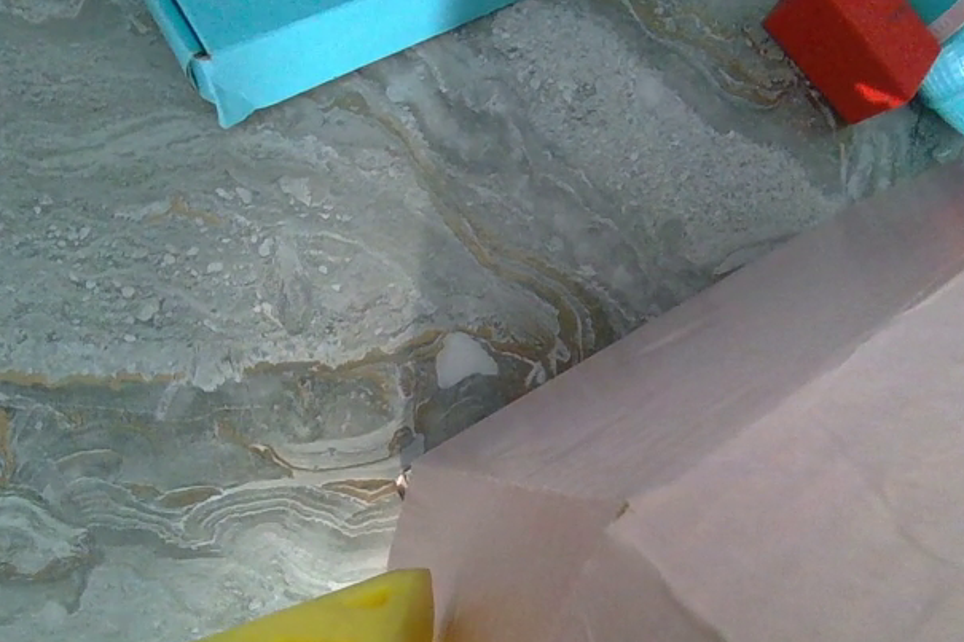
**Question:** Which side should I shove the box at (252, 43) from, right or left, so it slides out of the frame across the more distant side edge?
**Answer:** left

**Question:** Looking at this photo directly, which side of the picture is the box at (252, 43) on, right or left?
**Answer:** left

